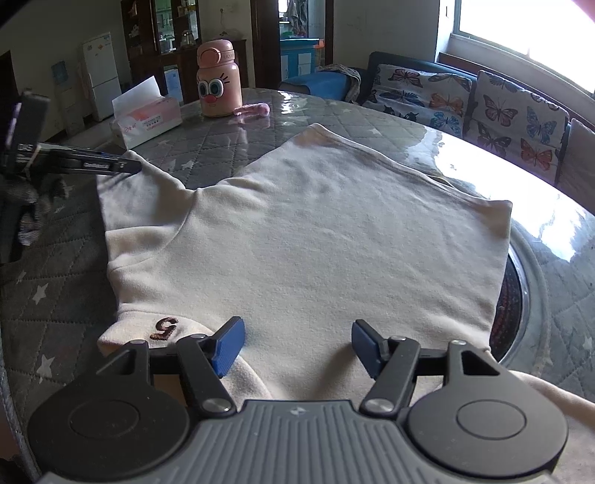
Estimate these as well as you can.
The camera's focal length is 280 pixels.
More than 60 centimetres between the camera and the butterfly-print sofa at pixel [483, 108]? Yes.
More than 60 centimetres between the camera and the round grey quilted table at pixel [208, 149]? No.
More than 10 centimetres between the camera and the cream T-shirt at pixel [316, 231]? Yes.
More than 8 centimetres between the camera and the round metal-rimmed inset at pixel [521, 298]? Yes.
